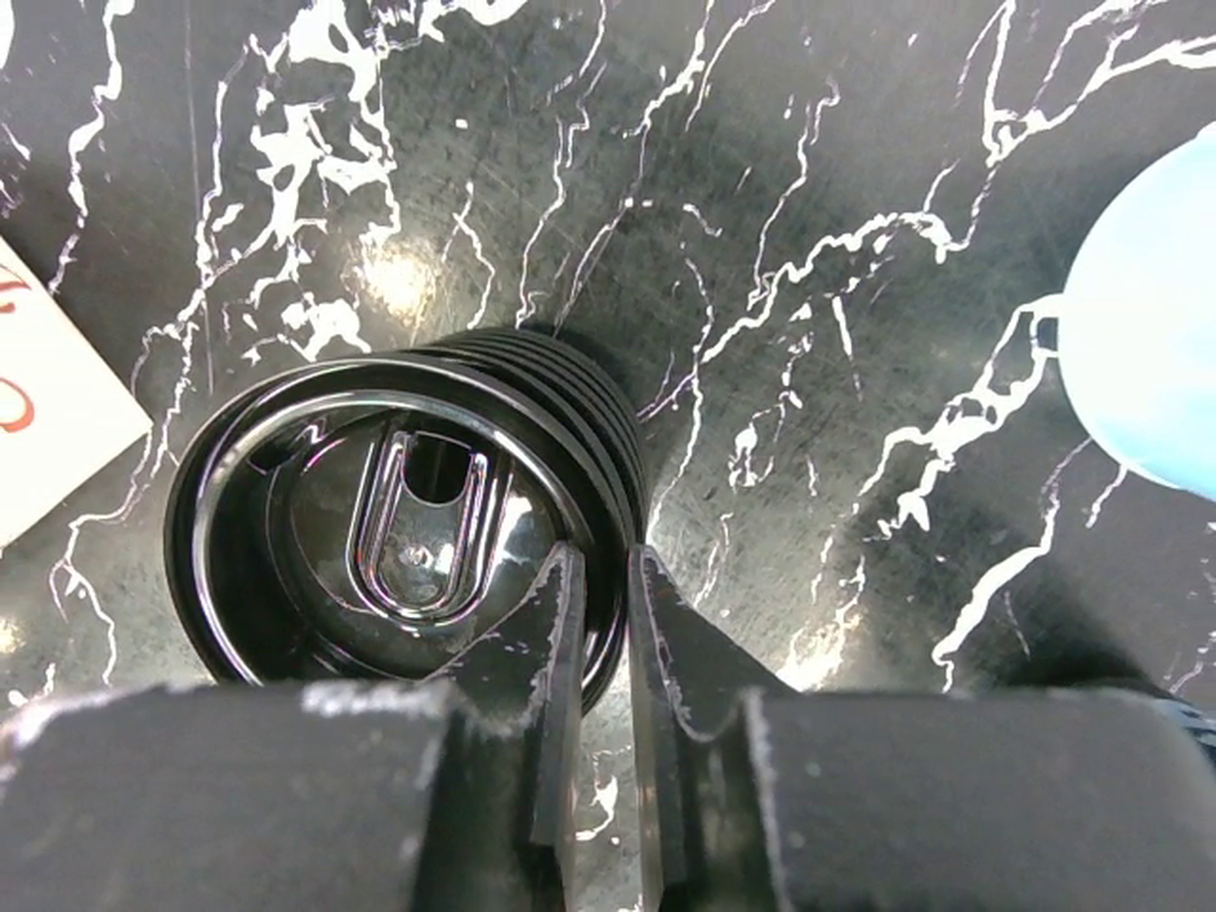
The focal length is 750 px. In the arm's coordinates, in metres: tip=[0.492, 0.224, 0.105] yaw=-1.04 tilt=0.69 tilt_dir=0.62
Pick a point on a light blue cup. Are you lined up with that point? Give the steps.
Light blue cup: pixel (1137, 303)
Spot straight below the gripper: (606, 560)
Offset right in the image ≈ 0.131 m
Offset up in the image ≈ 0.051 m
Image right, in the arm's axes = (cos(yaw), sin(yaw)) = (cos(-1.04), sin(-1.04)) = (0.506, -0.862)
Image up, in the arm's axes = (-sin(yaw), cos(yaw)) = (0.862, 0.506)
Move = offset right * image right + offset up * image up = 0.131 * (0.506, -0.862) + 0.051 * (0.862, 0.506) = (0.110, -0.087) m
New position = tip + move = (0.492, 0.224) + (0.110, -0.087) = (0.602, 0.137) m
Length of the move = sqrt(0.110^2 + (-0.087)^2) = 0.140 m
Lined up (within 0.02 m)? 0.140 >= 0.02, so no
